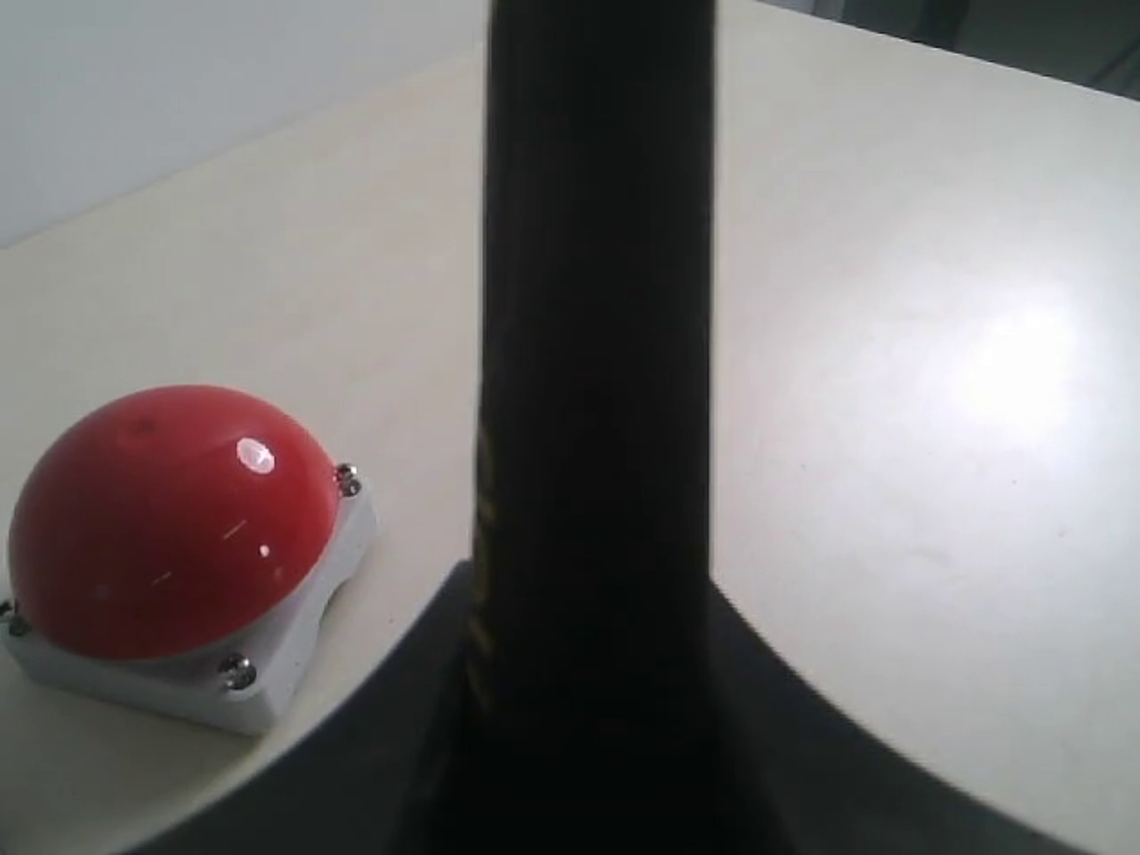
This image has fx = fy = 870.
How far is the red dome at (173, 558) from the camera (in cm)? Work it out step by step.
Physical size ≈ 7.3 cm
Endpoints: (173, 387), (173, 654)
Size in pixels = 654 − 387 = 267 px
Distance = focal length × physical size / size in pixels = 870 × 7.3 / 267 = 23.8 cm
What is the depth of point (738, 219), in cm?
49.2
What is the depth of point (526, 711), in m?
0.077
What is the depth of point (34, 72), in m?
0.423
